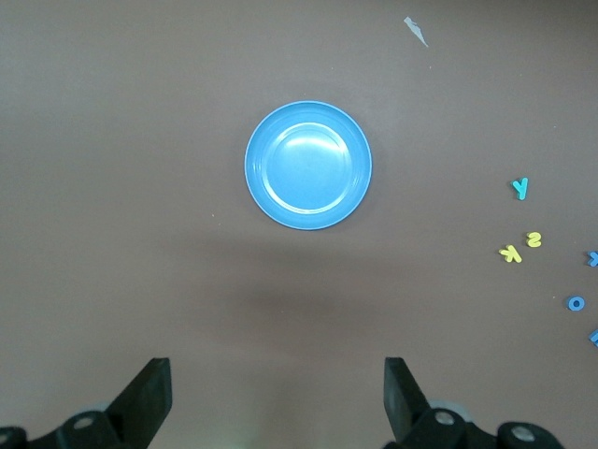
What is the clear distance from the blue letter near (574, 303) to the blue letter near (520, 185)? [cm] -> About 18.9 cm.
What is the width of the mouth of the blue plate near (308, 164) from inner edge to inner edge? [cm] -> About 18.3 cm.
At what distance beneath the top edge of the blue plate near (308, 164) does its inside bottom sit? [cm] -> About 1.4 cm.
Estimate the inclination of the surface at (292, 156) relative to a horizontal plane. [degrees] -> About 2°.
